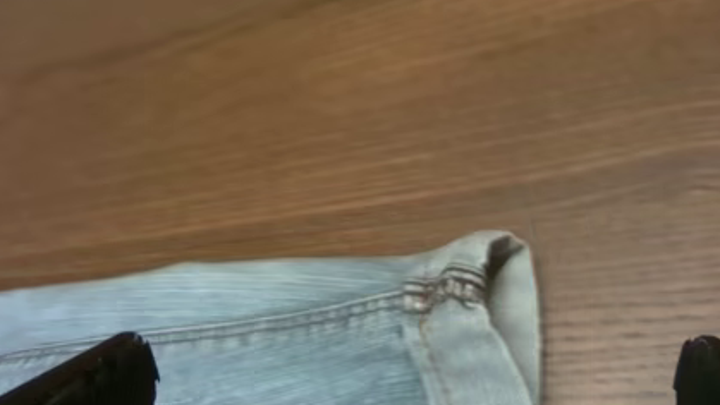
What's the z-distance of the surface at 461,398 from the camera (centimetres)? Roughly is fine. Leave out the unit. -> 21
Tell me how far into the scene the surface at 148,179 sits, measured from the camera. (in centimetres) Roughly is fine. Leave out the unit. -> 34
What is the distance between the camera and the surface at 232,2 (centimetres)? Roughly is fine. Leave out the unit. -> 37
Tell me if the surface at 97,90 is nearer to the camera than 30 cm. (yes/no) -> no
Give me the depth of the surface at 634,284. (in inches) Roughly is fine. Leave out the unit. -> 8
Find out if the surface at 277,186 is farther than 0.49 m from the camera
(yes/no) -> no
